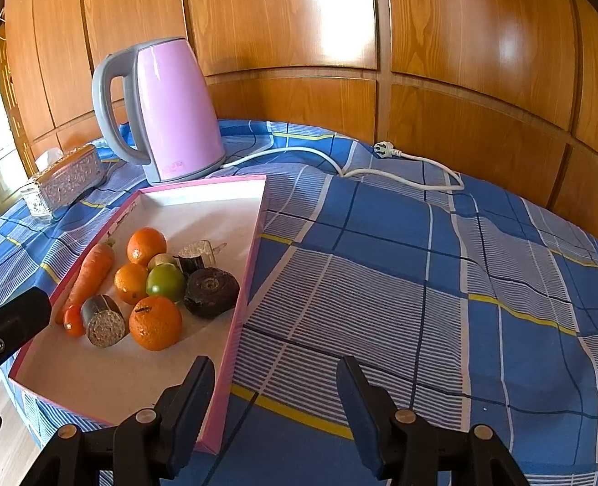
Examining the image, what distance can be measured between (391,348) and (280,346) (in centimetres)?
7.9

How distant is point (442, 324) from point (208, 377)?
184mm

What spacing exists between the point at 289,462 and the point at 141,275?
17.8 cm

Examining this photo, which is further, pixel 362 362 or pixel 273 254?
pixel 273 254

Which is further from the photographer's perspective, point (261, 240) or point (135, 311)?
point (261, 240)

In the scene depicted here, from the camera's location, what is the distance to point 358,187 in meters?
0.335

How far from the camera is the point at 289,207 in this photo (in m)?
0.332

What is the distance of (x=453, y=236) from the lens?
289mm

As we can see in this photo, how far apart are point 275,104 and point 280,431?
0.531 metres

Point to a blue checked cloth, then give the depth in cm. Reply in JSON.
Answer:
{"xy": [440, 287], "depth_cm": 23.4}

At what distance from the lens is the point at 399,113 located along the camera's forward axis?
0.439 metres

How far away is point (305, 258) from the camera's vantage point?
0.259m

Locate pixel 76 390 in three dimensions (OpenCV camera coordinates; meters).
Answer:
(-0.165, 0.103, 0.137)

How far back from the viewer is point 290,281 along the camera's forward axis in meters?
0.234

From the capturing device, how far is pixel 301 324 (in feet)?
0.644

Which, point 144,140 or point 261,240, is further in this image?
point 144,140

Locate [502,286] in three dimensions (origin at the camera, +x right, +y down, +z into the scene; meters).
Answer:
(0.214, 0.035, 0.235)

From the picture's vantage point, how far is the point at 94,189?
46.0 centimetres
